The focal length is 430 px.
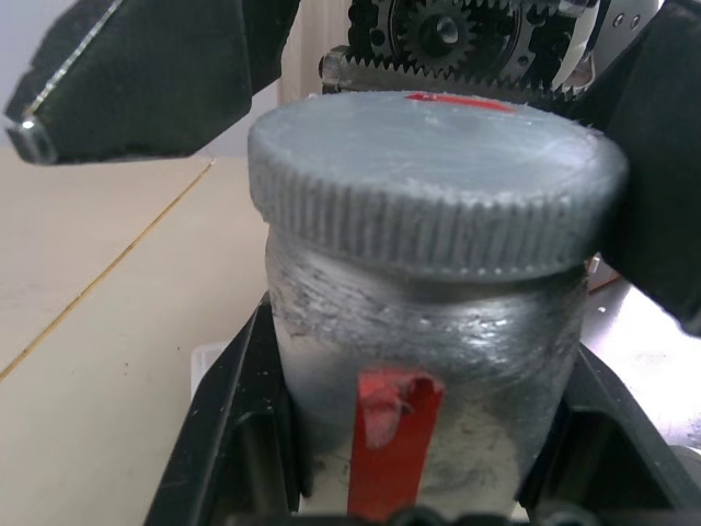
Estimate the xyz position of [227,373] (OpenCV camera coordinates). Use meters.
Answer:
(-0.019, 0.017, 0.065)

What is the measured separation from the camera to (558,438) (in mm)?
62

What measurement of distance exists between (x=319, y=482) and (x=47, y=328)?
0.319 m

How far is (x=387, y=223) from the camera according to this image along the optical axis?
50 mm

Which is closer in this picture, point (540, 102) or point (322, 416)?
point (322, 416)

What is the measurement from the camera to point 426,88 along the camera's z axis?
0.310 feet

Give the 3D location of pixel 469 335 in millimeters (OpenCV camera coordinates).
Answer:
(14, 9, 52)

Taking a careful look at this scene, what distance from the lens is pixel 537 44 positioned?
8.7 centimetres

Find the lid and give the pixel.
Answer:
(435, 181)

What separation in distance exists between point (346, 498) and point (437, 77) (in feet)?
0.274

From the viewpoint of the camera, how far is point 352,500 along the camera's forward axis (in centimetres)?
6.2

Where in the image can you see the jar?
[422, 378]

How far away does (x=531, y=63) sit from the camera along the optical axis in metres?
0.087

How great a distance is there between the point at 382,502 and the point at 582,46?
89 mm

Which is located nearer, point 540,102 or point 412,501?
point 412,501

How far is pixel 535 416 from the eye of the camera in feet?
0.191

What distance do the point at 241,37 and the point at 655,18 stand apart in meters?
0.060

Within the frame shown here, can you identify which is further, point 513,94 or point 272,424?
point 513,94

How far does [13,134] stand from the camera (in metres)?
0.052
